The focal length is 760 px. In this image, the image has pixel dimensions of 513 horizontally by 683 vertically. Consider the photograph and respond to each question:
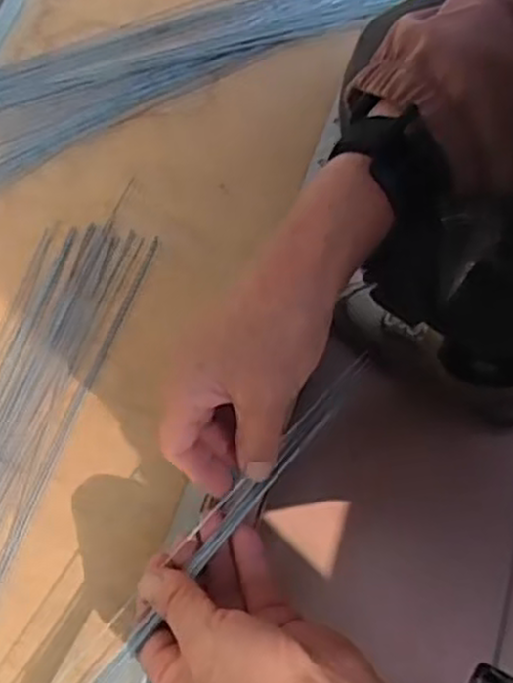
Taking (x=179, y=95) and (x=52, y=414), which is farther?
(x=179, y=95)

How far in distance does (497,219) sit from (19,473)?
0.317m

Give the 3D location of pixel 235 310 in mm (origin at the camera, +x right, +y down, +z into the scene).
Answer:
(-10, -14, 356)

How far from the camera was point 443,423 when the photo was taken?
0.835m

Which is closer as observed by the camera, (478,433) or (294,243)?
(294,243)

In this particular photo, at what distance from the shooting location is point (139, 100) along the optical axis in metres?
0.587

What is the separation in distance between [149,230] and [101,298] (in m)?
0.060

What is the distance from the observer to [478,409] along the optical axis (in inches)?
32.48

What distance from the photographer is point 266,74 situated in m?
0.596

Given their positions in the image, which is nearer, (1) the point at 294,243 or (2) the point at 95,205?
(1) the point at 294,243

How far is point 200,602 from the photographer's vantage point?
36.7 cm

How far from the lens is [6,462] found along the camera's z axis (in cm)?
47.4

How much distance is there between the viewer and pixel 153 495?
459 mm

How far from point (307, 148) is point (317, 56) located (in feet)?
0.286

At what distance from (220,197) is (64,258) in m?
0.120

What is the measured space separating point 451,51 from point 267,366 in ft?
0.562

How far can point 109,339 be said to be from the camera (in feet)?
1.659

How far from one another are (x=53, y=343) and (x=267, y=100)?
251mm

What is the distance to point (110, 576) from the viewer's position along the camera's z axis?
17.36 inches

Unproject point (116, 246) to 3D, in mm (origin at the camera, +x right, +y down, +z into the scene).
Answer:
(-98, -67, 535)

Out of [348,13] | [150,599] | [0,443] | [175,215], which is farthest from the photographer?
[348,13]

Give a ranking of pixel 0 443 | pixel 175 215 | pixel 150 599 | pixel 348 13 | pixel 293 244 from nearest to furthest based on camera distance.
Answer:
pixel 293 244, pixel 150 599, pixel 0 443, pixel 175 215, pixel 348 13

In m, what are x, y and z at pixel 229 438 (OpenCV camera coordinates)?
(-0.015, 0.053, 0.416)
